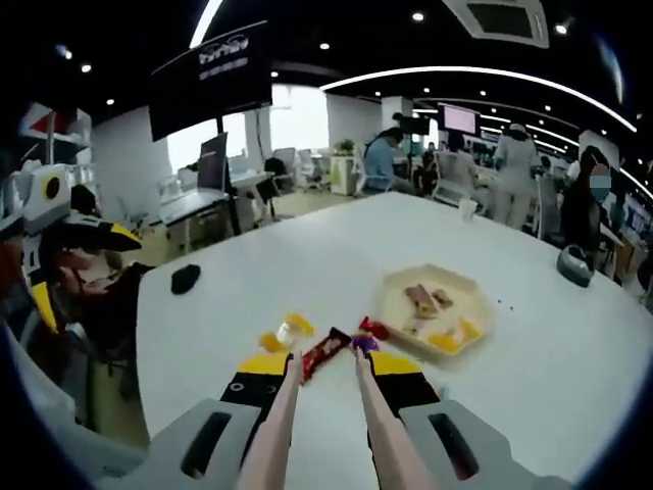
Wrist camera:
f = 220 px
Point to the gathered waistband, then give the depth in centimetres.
gathered waistband not visible

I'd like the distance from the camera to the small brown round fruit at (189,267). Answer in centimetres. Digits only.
no small brown round fruit visible

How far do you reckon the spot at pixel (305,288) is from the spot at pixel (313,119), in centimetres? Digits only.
555.6

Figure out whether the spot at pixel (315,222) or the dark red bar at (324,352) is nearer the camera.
dark red bar at (324,352)

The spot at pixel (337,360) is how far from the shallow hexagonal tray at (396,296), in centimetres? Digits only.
16.3

